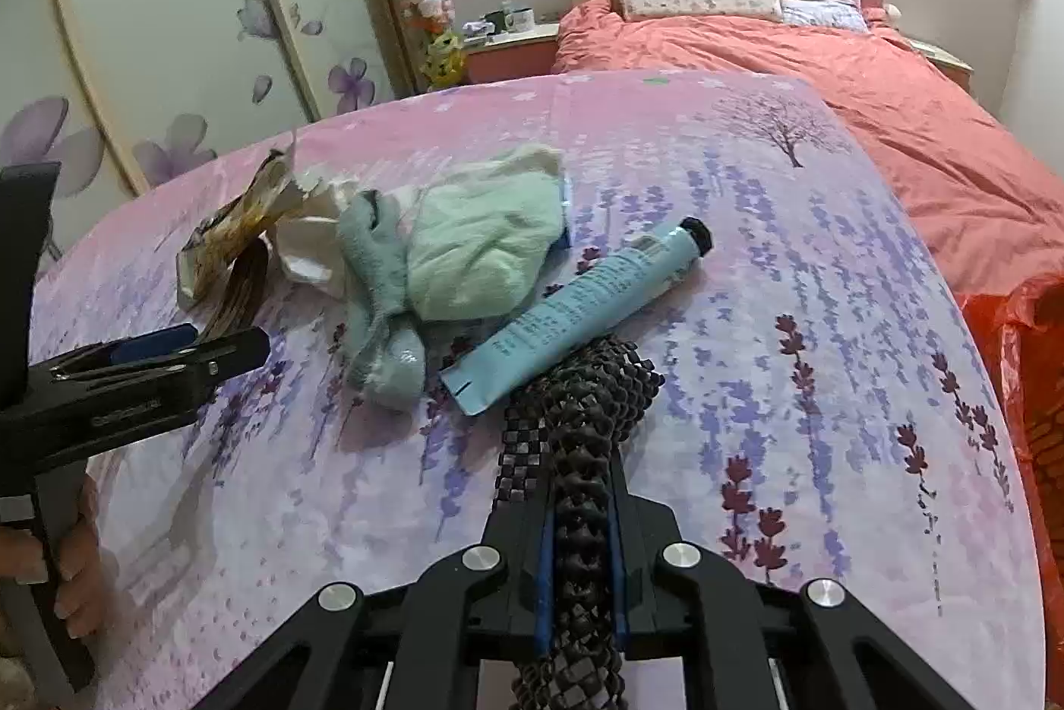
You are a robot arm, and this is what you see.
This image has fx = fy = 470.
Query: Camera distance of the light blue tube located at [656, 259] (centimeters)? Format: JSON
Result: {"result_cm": 16.8}
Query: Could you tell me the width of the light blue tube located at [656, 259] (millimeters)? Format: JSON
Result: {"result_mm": 21}
